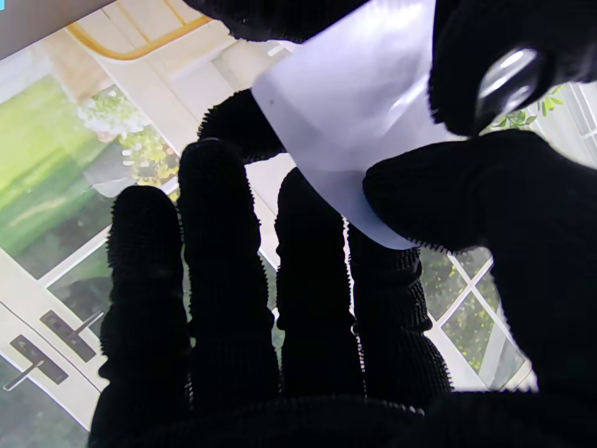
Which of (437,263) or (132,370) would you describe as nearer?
(132,370)

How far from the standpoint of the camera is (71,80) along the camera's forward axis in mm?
379

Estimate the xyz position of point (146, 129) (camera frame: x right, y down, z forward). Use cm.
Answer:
(-18.2, -11.3, 40.3)

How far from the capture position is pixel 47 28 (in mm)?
362

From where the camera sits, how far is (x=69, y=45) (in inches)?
14.89

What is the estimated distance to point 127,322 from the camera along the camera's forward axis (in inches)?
3.75

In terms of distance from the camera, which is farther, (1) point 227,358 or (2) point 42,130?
(2) point 42,130

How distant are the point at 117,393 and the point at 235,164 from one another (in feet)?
0.220

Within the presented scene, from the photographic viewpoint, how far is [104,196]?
390mm

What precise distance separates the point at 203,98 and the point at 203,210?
0.380 meters

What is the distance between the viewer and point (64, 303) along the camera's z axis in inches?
15.00

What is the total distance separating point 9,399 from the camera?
36.7 cm

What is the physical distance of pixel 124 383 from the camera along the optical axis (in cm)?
8.9

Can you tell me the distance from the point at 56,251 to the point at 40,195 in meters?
0.064

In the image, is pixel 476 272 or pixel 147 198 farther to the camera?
pixel 476 272

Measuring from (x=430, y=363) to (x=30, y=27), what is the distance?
46.9 cm

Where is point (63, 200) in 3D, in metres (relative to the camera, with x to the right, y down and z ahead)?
(-0.263, -0.026, 0.377)

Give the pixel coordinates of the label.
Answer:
(351, 118)
